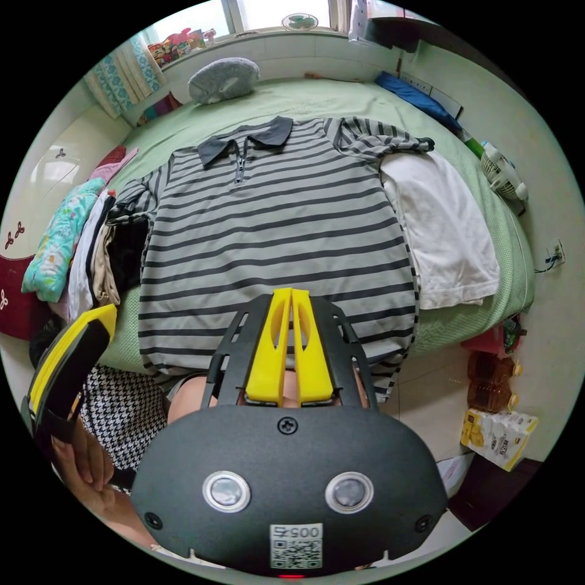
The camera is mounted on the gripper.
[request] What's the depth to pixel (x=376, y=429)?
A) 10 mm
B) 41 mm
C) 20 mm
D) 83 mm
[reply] B
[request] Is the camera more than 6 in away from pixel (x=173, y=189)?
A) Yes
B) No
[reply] A
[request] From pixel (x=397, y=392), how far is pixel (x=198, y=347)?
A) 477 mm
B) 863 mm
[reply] B
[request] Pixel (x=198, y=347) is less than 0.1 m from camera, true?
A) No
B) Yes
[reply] A
